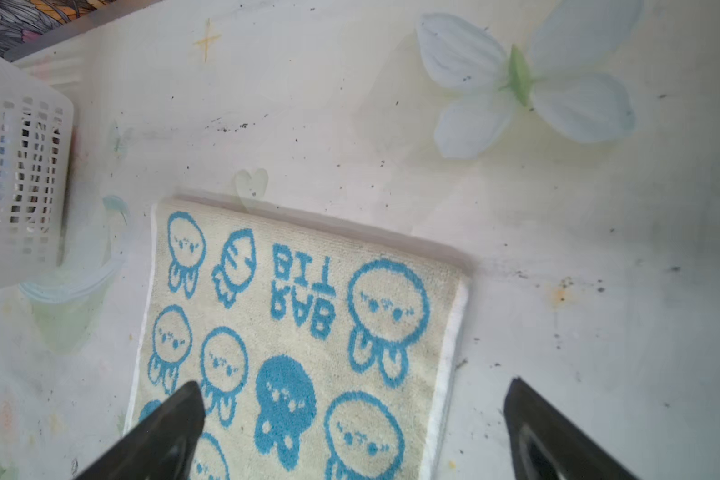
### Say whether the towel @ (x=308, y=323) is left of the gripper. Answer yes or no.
yes

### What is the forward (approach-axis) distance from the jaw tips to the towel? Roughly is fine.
4 in

